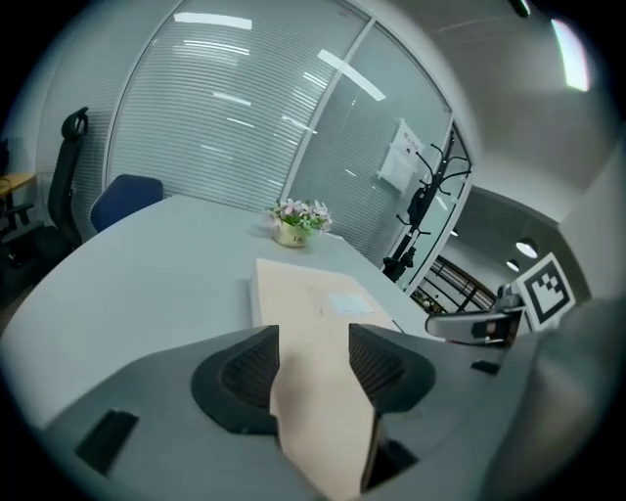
Operator: From where this photo was taken, how far away is the spot at pixel (313, 293)? No need to be exact.
Robot: I'd estimate 25 centimeters.
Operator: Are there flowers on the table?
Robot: Yes, there is a small pot of flowers on the table.
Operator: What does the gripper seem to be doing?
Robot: It seems to be gripping or about to grip a pale, flat box-like object at the table.
Operator: Depth estimate for pixel (416, 184), please. No need to be exact.
Robot: 100 centimeters.
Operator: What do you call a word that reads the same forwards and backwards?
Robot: A palindrome
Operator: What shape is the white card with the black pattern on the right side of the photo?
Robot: Square
